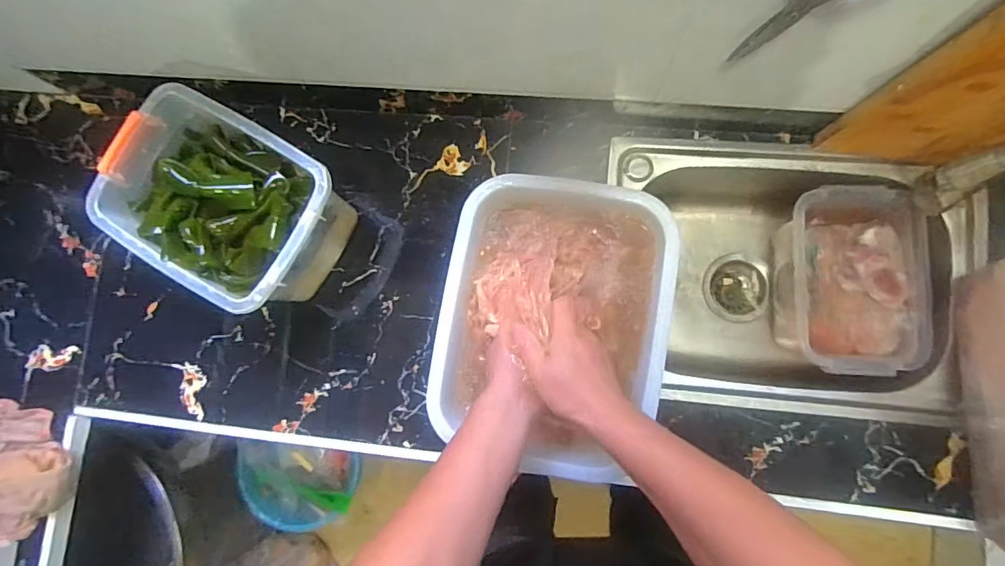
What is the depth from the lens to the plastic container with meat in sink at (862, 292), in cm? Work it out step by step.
Edge pixels: (853, 184), (853, 375)
Physical size across the line of sight: about 26.4 cm
Apparent size = 375 - 184 = 191 px
Focal length: about 500 px
Distance = focal length * physical size / apparent size = 500 * 26.4 / 191 = 69.1 cm
